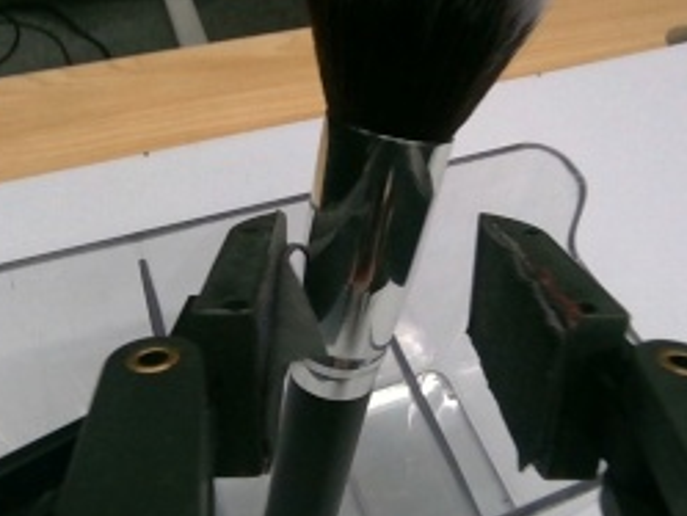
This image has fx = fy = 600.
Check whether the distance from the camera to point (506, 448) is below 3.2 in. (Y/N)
N.
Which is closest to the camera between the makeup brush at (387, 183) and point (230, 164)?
makeup brush at (387, 183)
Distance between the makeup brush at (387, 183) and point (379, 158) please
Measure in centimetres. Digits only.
0.4
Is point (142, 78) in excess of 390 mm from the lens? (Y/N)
N.
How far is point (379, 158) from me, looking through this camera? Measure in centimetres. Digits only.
8.6
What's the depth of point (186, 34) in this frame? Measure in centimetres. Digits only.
138.8
